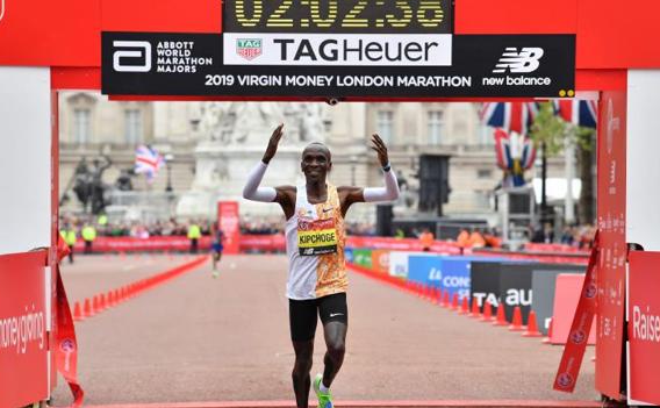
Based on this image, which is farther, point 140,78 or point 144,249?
point 144,249

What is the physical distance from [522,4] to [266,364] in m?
6.10

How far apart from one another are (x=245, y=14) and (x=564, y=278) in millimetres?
8941

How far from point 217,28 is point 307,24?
0.76m

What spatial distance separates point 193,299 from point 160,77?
64.5 feet

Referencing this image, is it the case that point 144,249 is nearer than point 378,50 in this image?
No

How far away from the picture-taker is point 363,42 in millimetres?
12533

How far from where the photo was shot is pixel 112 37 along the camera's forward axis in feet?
41.4

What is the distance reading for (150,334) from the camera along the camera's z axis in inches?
871

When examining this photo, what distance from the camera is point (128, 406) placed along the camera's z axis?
1293 cm

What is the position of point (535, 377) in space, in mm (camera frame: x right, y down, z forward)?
(2147, 1812, 15857)

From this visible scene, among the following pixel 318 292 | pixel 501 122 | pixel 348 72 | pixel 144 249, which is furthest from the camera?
pixel 144 249

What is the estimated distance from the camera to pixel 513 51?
12717 mm

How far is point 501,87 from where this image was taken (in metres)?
12.6

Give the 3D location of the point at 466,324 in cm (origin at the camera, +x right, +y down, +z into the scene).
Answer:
(215, 191, 2390)

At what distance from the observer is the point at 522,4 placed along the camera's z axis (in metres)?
12.8

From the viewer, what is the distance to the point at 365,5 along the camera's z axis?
12.6 metres

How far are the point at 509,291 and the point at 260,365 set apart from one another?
8321 millimetres

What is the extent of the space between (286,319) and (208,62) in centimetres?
1312

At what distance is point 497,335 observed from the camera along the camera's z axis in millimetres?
21819

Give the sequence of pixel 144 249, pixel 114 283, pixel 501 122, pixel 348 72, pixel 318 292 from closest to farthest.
1. pixel 318 292
2. pixel 348 72
3. pixel 114 283
4. pixel 501 122
5. pixel 144 249

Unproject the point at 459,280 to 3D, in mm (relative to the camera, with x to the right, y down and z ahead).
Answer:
(2560, 1515, 29929)

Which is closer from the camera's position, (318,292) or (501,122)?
(318,292)
